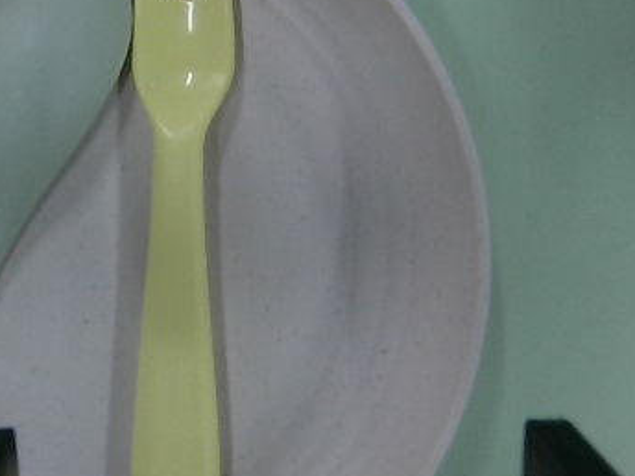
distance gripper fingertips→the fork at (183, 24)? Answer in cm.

9.9 centimeters

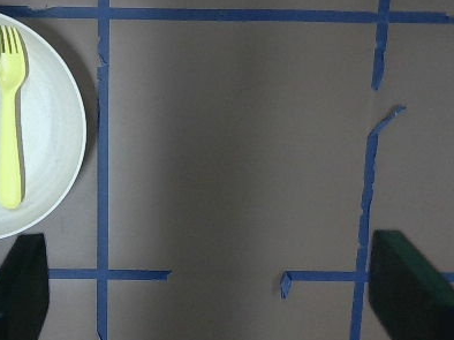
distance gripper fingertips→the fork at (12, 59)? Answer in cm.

33.6 centimeters

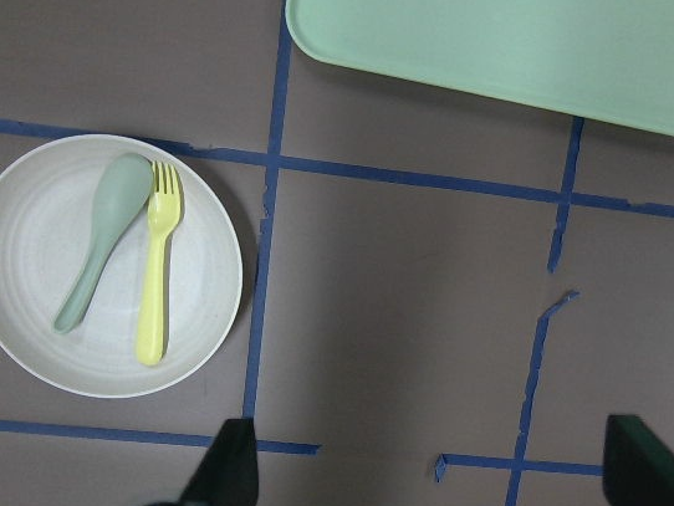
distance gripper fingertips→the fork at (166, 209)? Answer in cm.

34.8 centimeters

